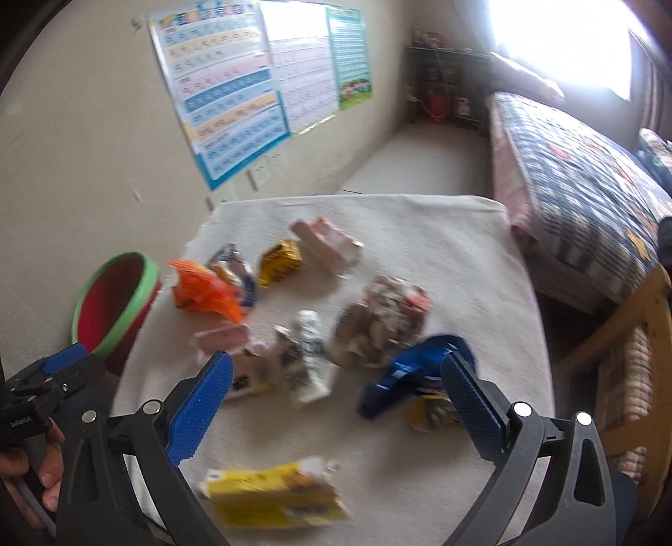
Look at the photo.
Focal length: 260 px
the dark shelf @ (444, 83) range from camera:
158.0 cm
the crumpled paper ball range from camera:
21.1 cm
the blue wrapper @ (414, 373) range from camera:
18.8 cm
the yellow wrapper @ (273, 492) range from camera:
13.6 cm
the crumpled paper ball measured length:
10.5 cm
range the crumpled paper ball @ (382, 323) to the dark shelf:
240.5 cm
